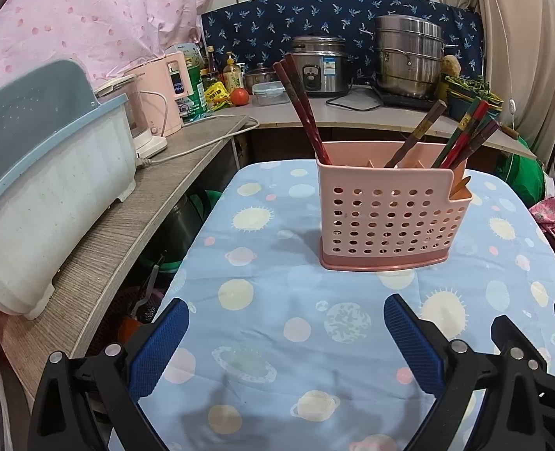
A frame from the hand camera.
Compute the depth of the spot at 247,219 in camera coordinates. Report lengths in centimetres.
Approx. 39.2 cm.

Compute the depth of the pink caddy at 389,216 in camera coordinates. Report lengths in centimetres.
Approx. 23.0 cm.

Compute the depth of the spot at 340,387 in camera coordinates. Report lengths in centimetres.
Approx. 18.6 cm.

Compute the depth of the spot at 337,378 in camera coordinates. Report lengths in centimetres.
Approx. 19.4 cm.

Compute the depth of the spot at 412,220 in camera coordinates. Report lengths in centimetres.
Approx. 22.7 cm.

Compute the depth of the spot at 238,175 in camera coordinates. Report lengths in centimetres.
Approx. 51.4 cm.

